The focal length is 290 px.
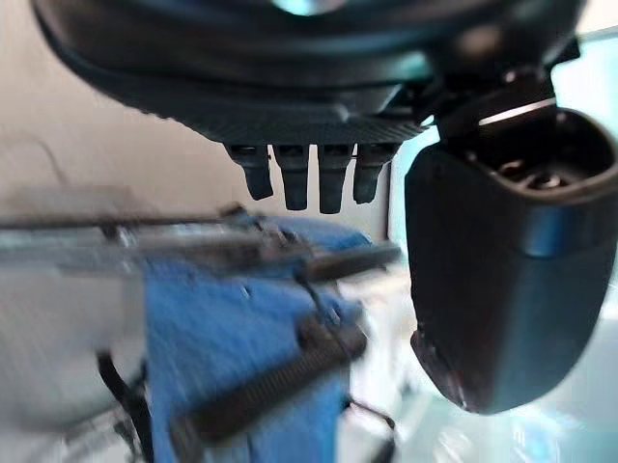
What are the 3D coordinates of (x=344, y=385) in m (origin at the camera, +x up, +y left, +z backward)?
(-0.112, -0.017, -0.224)

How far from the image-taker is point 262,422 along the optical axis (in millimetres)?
150

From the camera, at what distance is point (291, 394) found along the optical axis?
170 millimetres

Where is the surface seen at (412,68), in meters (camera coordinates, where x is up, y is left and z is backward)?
(0.028, -0.015, -0.048)

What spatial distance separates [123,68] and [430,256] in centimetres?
6.9

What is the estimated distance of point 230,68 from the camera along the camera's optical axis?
0.156 feet

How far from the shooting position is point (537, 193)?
42mm

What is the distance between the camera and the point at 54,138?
0.559 m

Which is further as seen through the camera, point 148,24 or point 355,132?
point 355,132

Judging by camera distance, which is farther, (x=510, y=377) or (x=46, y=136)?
(x=46, y=136)

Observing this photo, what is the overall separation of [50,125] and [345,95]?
746 millimetres

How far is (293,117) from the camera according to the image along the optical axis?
61 mm

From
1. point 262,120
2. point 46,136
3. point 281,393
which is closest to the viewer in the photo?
point 262,120

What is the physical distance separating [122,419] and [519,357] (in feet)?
3.140

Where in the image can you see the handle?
(281, 382)

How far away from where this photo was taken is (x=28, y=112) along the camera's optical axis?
0.523 m

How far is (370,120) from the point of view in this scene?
64 millimetres
